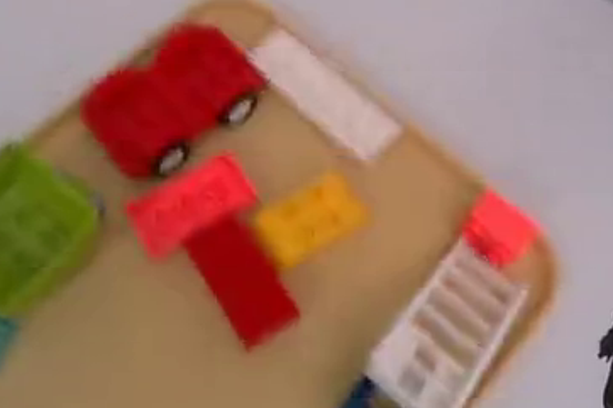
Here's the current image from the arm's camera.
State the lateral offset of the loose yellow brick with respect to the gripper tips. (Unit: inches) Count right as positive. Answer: 0.6
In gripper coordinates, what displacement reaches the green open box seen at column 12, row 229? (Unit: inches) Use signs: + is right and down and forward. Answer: (-5.5, 4.8, 8.4)
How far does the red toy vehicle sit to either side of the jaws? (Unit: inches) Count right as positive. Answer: -2.5
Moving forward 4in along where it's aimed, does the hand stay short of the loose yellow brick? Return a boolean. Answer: true
